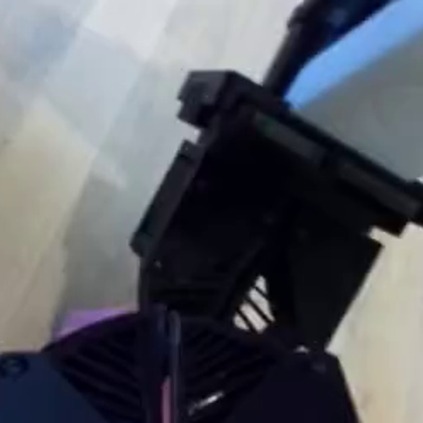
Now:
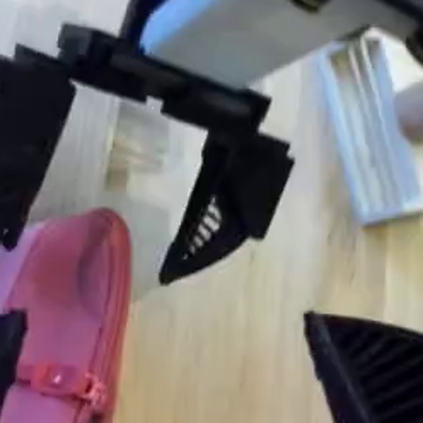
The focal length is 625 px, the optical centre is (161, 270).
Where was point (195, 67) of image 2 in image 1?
[357, 137]
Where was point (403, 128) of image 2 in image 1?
out of view
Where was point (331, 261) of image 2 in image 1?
out of view
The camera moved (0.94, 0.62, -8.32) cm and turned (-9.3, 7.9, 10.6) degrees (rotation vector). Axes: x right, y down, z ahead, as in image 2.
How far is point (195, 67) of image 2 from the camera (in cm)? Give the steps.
Same point in image 1: (357, 137)
Lens distortion: small
With the camera's turn undone = (357, 137) rotated by (9.3, -7.9, -10.6) degrees = (236, 5)
Parallax in y = 5 − 67 = -62 px
Pixels from centre = 5 − 270 = -265 px
Depth = (focal length × move down − pixels from centre × move ahead) ÷ parallax = (625 × 0.62 − (-265) × (-8.32)) ÷ (-62) = (387.5 − 2204.8) ÷ (-62) = -1817.3 ÷ (-62) = 29.3 cm
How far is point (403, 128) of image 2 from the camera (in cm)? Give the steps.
Same point in image 1: out of view, so can't triangulate
Depth ≈ 59.7 cm
